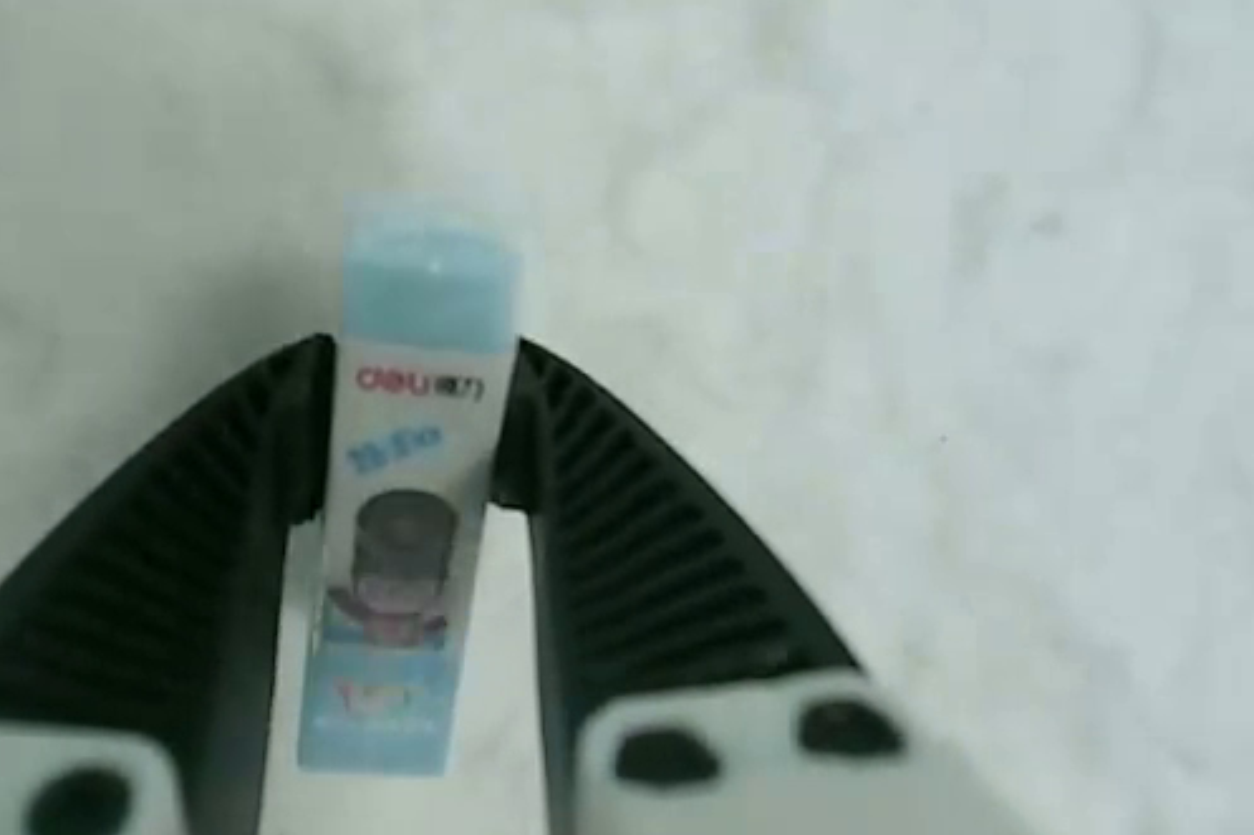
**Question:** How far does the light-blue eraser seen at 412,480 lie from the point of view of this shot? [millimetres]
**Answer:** 124 millimetres.

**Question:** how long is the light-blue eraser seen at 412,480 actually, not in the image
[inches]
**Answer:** 2.5 inches.

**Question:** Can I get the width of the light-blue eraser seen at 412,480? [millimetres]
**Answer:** 17 millimetres.

